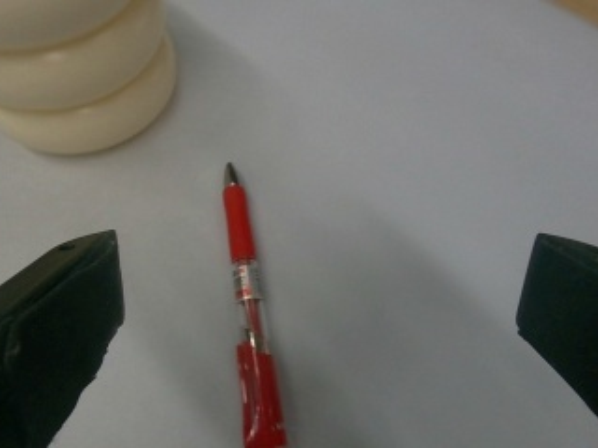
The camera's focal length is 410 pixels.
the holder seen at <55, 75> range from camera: 15.9 centimetres.
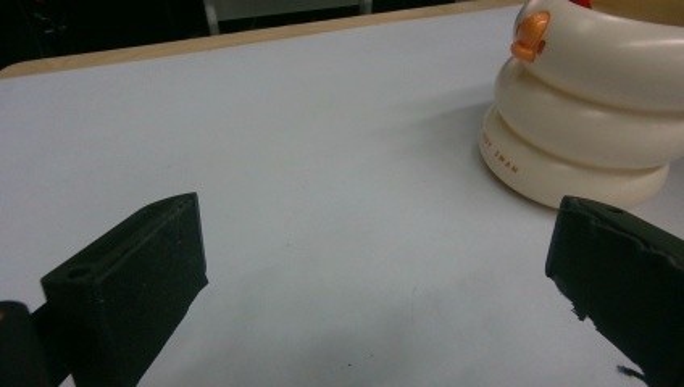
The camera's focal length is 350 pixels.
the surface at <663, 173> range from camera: 18.8 centimetres.
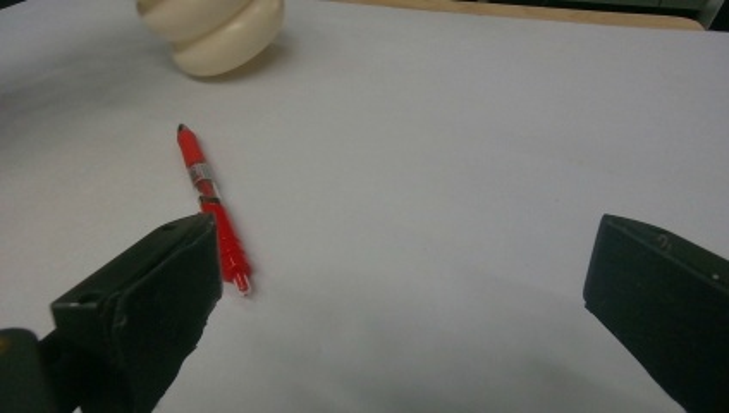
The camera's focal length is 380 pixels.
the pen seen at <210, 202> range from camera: 18.9 centimetres.
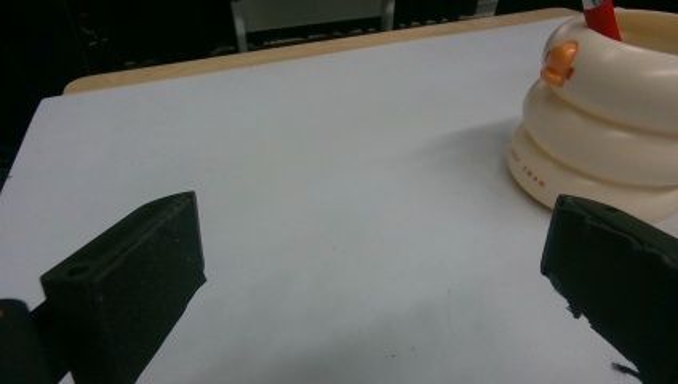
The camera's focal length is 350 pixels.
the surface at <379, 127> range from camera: 29.4 centimetres.
